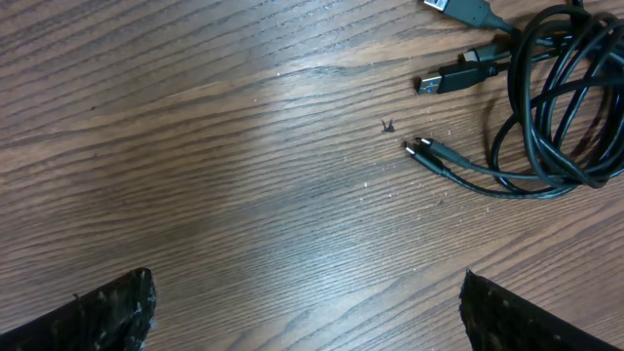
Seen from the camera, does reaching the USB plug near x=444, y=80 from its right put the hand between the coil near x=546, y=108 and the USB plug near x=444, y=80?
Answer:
yes
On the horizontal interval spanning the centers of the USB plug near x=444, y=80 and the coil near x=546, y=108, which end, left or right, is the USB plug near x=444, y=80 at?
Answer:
left
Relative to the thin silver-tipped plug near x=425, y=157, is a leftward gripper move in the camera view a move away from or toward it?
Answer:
away from
